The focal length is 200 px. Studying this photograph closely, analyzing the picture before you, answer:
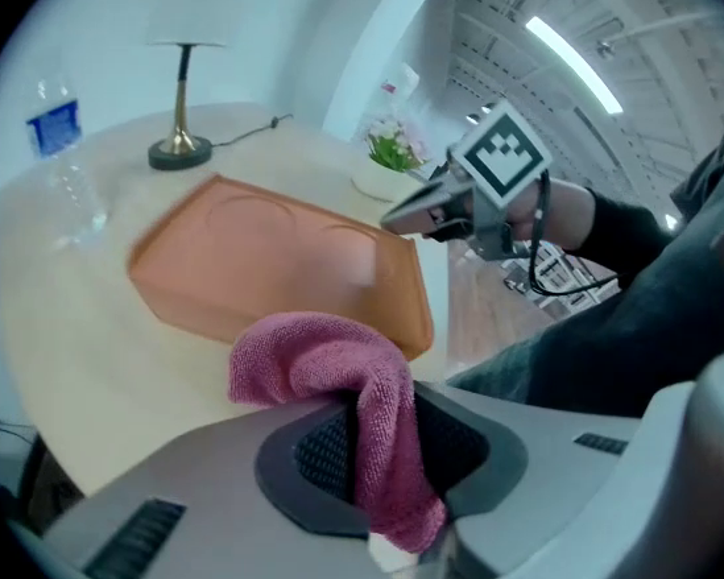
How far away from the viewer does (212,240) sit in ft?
0.463

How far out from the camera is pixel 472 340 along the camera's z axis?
4.918 ft

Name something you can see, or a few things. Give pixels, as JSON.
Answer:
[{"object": "pink cloth", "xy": [334, 369]}]

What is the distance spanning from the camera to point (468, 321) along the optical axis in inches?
64.24

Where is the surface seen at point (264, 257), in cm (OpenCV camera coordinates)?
(-7.9, -2.5, 15.3)

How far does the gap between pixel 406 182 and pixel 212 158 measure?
1.872 ft

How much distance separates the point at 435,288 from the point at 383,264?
0.570ft

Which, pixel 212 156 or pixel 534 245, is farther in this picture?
pixel 212 156

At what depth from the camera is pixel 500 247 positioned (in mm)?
190

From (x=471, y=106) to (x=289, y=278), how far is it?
607.7 cm

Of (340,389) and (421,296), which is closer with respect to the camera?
(340,389)

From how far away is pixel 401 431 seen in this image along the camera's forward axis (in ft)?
0.291

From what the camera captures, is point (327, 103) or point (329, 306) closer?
point (329, 306)

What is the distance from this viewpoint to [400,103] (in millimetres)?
1227

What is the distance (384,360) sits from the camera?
0.094 m

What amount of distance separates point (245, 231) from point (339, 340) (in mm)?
132

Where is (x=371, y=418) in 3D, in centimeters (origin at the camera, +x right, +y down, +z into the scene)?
(0.3, 6.2, 8.6)

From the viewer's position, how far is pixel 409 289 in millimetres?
197
